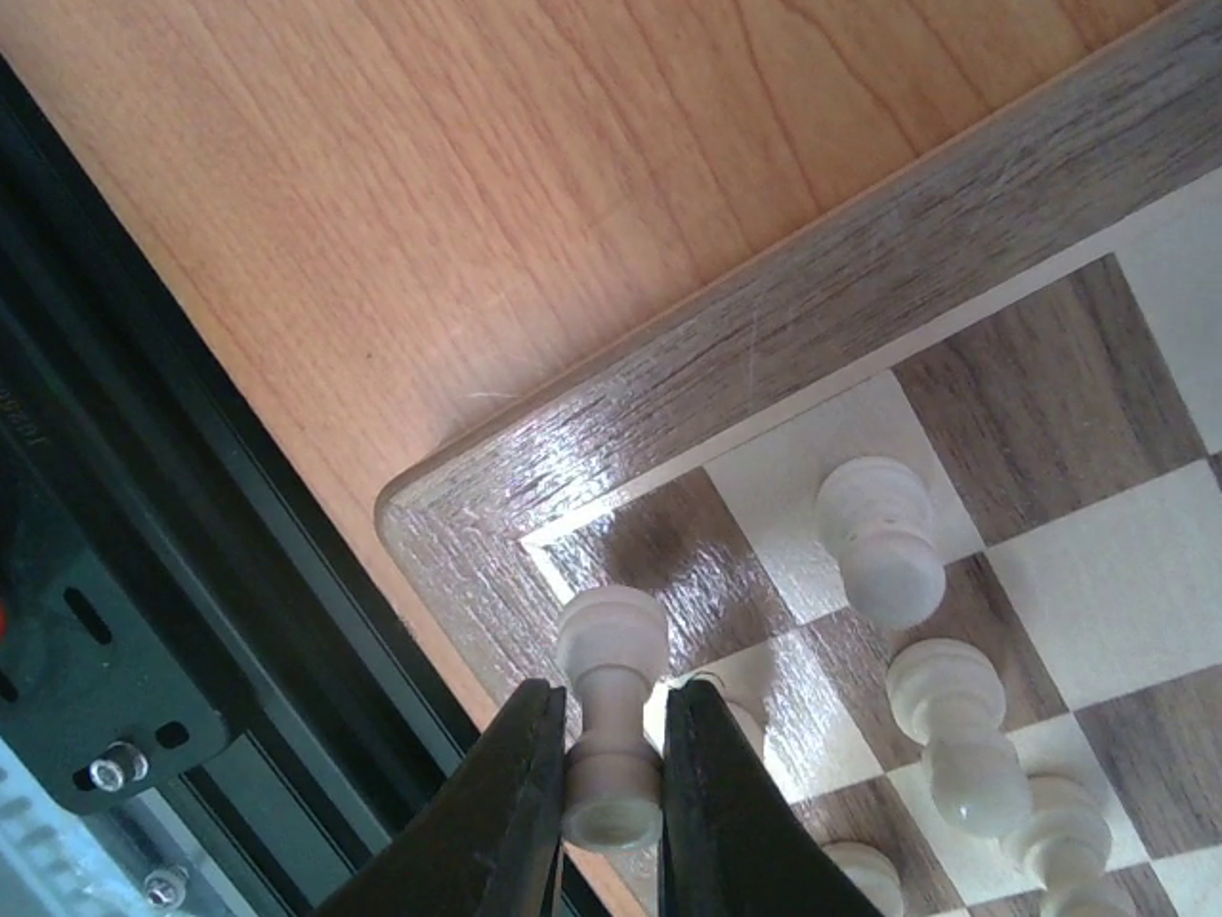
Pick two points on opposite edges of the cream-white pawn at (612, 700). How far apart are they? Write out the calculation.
Real size ≈ 3.4 cm
Edges: (612, 587), (612, 851)
Size in the image = 851 − 587 = 264 px
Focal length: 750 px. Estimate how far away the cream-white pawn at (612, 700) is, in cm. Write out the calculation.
Depth = focal length × real size / size in the image = 750 × 3.4 / 264 = 9.7 cm
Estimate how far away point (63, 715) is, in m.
0.187
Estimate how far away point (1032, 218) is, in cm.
9.3
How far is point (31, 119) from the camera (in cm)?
17.1
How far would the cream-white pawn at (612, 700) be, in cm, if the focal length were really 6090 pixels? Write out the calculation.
Depth = focal length × real size / size in the image = 6090 × 3.4 / 264 = 78.4 cm
